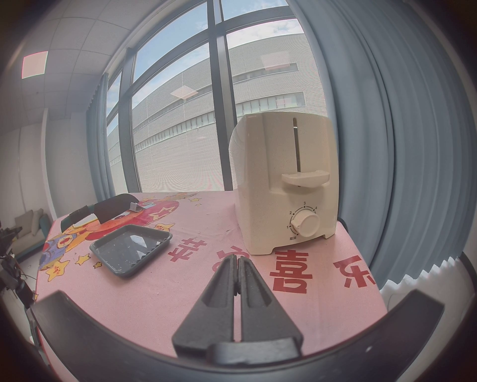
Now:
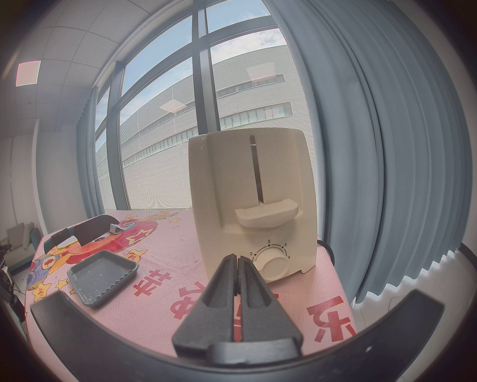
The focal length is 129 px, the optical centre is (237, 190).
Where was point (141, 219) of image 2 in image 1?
[160, 199]
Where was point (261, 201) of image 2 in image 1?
[299, 171]
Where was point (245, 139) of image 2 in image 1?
[289, 119]
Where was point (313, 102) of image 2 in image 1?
[331, 94]
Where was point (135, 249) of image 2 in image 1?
[162, 223]
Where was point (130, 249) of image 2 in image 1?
[156, 223]
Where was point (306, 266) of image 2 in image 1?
[328, 232]
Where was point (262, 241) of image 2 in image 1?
[299, 202]
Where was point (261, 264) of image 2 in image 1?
[300, 221]
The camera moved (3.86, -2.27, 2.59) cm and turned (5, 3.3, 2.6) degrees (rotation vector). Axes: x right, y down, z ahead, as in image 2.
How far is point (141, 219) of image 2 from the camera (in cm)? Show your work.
In image 1: (160, 199)
Lens distortion: too large to triangulate
Depth ≈ 44.1 cm
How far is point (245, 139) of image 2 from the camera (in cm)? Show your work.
In image 1: (289, 119)
Lens distortion: too large to triangulate
Depth ≈ 10.4 cm
